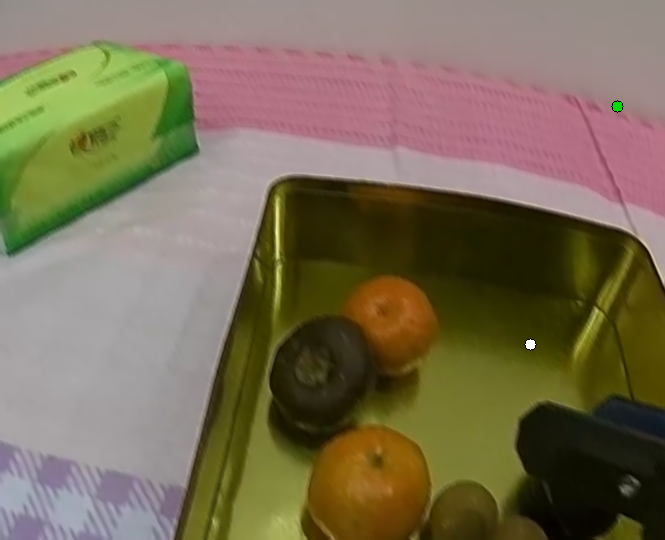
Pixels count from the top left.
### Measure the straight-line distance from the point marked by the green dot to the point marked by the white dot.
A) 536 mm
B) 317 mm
B)

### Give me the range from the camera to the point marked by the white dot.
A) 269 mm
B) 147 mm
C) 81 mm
A)

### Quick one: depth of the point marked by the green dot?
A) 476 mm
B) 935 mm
A)

